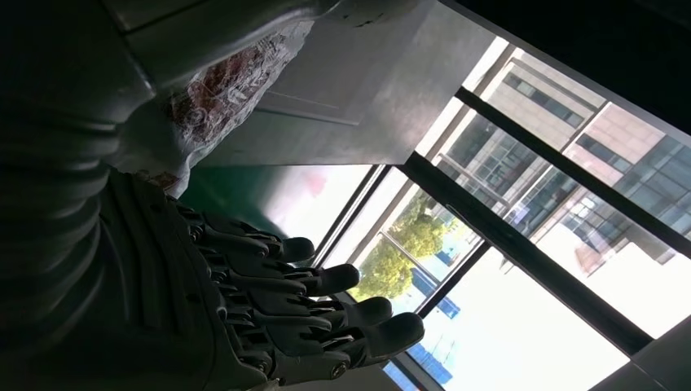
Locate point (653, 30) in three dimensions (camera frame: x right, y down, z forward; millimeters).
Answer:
(214, -117, 241)

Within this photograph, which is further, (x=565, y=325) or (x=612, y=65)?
(x=565, y=325)

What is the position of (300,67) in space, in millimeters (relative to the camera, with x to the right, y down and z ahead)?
(-33, -98, 259)

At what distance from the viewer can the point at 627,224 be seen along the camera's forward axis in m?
2.30

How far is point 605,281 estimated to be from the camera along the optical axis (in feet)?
7.74

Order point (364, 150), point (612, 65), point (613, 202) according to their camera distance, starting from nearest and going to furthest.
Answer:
point (612, 65)
point (364, 150)
point (613, 202)

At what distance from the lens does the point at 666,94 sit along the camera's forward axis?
0.795 feet

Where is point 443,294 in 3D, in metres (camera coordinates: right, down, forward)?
(0.806, 0.774, 2.865)

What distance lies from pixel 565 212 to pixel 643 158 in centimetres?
56.8

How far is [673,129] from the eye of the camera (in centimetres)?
24.3

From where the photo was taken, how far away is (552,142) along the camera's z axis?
2.52 m

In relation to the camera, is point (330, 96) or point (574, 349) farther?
point (574, 349)

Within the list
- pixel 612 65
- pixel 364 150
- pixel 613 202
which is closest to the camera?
pixel 612 65

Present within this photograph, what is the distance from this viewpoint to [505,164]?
265.4 centimetres

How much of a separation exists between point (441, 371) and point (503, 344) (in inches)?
22.33

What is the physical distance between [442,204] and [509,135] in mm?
717

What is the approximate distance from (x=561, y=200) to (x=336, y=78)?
267.9cm

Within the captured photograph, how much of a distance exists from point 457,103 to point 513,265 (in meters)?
1.34

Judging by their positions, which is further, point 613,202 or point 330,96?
point 613,202

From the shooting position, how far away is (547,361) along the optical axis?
8.249 ft

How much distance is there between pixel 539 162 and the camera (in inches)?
100.57

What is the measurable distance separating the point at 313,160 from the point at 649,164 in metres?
2.72

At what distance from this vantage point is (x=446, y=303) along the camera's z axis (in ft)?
9.36
